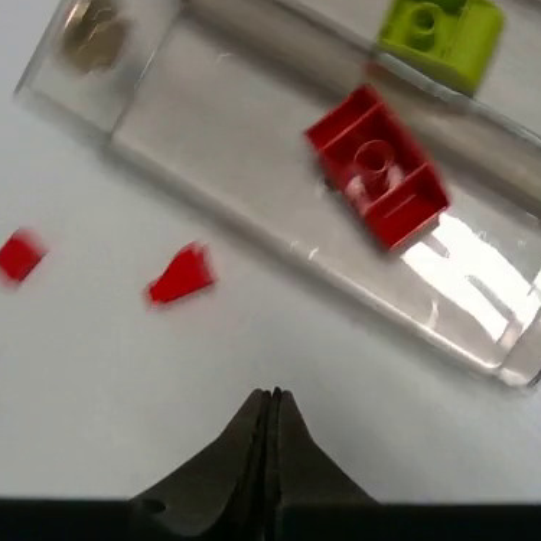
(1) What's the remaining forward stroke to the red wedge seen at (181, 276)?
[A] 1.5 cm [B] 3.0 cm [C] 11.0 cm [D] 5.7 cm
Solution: C
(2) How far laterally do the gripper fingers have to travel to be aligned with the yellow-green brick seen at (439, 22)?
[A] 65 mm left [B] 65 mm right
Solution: B
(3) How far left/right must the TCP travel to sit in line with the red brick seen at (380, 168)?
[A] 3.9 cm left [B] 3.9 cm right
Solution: B
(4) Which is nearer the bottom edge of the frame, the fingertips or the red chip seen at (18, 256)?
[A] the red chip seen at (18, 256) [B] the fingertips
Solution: B
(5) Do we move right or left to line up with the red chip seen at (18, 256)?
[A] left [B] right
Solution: A
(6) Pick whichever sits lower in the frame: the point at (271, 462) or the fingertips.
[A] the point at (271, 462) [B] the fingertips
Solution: A
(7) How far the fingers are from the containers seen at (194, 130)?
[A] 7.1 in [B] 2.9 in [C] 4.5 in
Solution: A
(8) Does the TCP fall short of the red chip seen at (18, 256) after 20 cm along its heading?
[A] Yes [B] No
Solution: B
